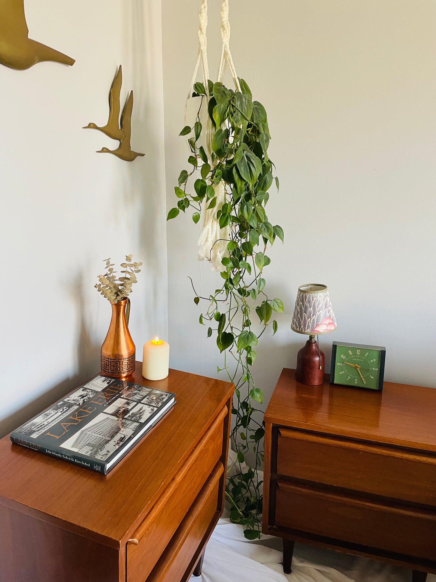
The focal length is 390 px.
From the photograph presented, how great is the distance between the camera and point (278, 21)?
1352 millimetres

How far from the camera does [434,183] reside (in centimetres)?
130

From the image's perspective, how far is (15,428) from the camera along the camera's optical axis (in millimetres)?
960

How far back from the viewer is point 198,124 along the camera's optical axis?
1169 millimetres

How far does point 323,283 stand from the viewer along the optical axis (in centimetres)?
148

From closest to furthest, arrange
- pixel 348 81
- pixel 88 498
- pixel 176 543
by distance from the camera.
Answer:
pixel 88 498
pixel 176 543
pixel 348 81

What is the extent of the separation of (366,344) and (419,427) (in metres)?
0.37

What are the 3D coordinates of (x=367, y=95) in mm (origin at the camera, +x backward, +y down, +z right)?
(-1309, -651, 497)

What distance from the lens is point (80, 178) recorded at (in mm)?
1105

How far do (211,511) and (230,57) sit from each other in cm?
134

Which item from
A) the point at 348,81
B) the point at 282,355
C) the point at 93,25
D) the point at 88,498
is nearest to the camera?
the point at 88,498

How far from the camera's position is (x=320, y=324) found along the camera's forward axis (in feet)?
4.37

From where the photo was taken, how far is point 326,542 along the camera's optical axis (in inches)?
48.9

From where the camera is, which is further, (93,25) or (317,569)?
(317,569)

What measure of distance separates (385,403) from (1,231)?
122 cm

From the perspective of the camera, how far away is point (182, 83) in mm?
1490

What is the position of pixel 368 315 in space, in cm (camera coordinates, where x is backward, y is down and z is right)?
(-144, 9, 55)

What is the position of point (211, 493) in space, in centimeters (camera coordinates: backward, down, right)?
(-115, 59, -2)

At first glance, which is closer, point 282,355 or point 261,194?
point 261,194

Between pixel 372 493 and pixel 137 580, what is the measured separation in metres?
0.74

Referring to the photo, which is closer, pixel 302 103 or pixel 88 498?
pixel 88 498

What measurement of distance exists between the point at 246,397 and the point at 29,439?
971 millimetres

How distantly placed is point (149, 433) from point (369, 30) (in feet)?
4.56
